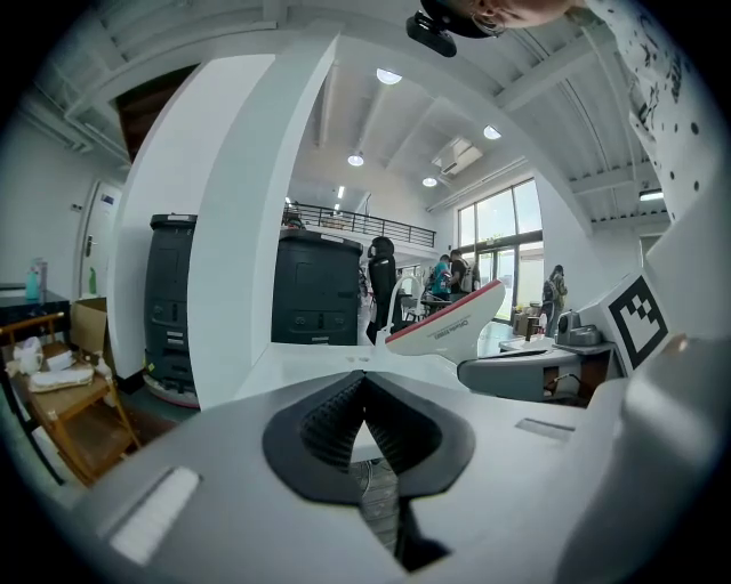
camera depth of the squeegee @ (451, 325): 17.0 cm.
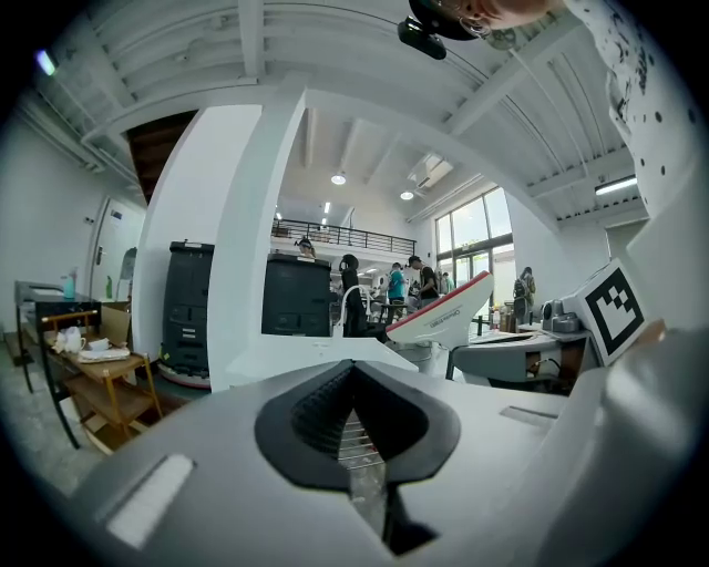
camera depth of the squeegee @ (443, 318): 18.2 cm.
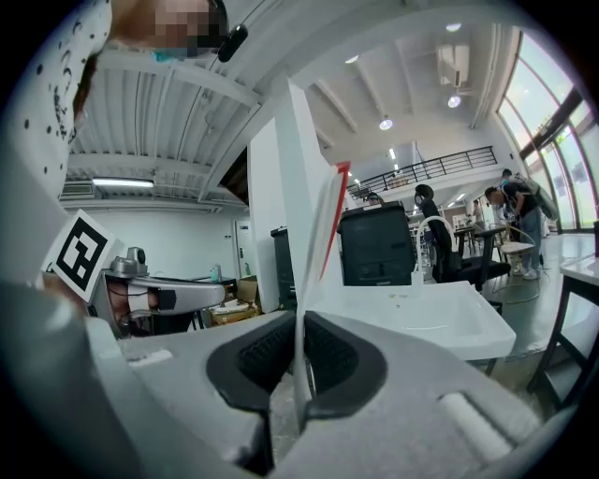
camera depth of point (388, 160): 471.3 cm.
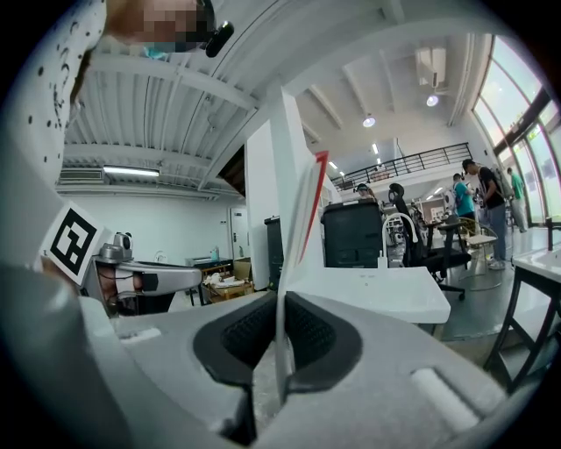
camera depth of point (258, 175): 184.1 cm.
